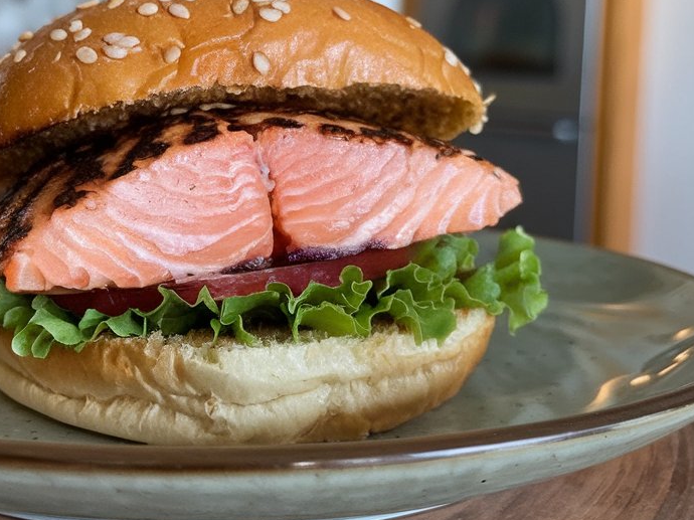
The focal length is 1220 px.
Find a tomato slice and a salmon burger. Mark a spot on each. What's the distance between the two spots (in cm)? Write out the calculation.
Tomato slice: pixel (237, 282), depth ≈ 25.9 cm
Salmon burger: pixel (234, 215), depth ≈ 26.3 cm
Difference in the image plane ≈ 1.4 cm
Depth difference = 26.3 − 25.9 = 0.4 cm
Total distance = √(difference in the image plane² + depth difference²) = √(1.4² + 0.4²) = 1.5 cm
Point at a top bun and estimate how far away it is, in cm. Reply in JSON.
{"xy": [211, 66], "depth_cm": 26.9}
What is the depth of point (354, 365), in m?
0.251
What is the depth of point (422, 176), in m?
0.275
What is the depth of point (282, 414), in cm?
24.6
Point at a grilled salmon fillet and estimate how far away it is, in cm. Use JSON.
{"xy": [234, 199], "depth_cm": 26.3}
